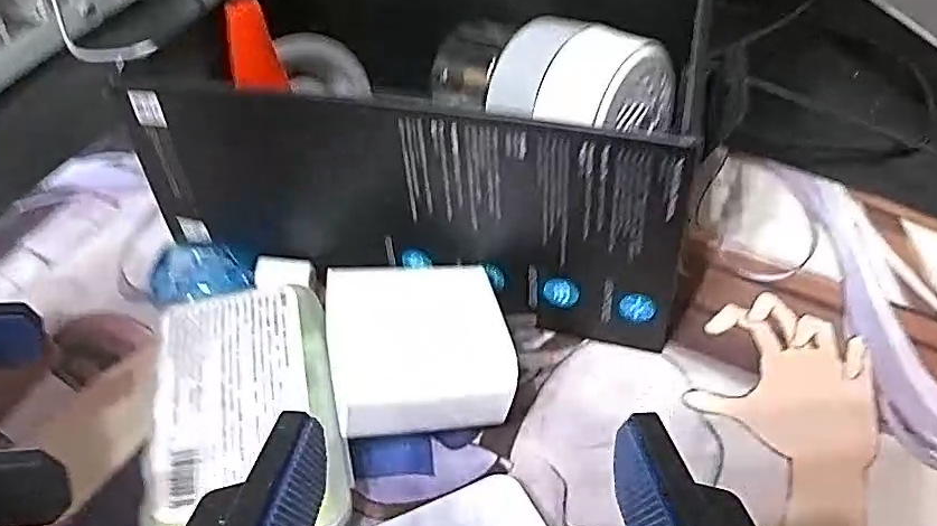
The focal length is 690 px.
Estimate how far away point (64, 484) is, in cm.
11.7
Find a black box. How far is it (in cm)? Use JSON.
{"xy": [439, 180], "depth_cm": 17.5}
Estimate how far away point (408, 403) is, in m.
0.162
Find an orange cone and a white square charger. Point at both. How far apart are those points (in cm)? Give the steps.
Orange cone: at (254, 46), depth ≈ 18.7 cm
White square charger: at (417, 343), depth ≈ 16.9 cm
Gap in the image plane ≈ 9.7 cm
Depth gap = 18.7 - 16.9 = 1.8 cm
Straight-line distance = sqrt(gap in the image plane^2 + depth gap^2) = sqrt(9.7^2 + 1.8^2) = 9.9 cm
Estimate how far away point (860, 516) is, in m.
0.149
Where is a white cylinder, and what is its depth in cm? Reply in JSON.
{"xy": [584, 74], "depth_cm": 20.0}
